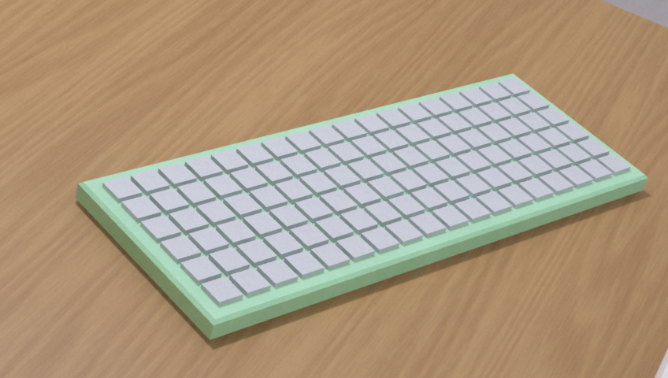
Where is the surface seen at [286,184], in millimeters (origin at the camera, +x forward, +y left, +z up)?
(937, 28, 3)

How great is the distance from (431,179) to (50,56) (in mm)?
255

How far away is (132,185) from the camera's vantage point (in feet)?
2.953

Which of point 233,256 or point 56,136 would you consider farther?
point 56,136

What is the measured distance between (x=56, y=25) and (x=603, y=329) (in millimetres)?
406

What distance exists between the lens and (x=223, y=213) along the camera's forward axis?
900 millimetres

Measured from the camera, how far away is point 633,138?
3.661ft

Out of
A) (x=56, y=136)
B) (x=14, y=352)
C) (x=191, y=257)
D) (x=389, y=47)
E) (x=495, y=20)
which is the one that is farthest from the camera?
(x=495, y=20)

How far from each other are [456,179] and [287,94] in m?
0.137

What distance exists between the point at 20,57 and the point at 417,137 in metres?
0.255

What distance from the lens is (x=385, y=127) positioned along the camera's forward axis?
1.016 meters

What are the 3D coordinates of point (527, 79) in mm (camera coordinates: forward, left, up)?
(1148, -138, 78)

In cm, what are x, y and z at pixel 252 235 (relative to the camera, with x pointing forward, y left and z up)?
(88.9, 4.5, -2.6)

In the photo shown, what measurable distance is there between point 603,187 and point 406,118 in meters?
0.133

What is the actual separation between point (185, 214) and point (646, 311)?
28.0 cm

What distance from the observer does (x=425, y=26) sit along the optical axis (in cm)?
117.6

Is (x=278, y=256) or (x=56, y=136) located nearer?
(x=278, y=256)

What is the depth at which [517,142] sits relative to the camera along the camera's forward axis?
1.040 meters

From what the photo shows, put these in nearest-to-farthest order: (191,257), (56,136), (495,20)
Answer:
(191,257)
(56,136)
(495,20)

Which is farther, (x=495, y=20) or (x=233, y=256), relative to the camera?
(x=495, y=20)

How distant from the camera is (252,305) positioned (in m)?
0.845

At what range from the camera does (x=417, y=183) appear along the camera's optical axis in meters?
0.972

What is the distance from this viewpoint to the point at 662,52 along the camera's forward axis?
1235mm
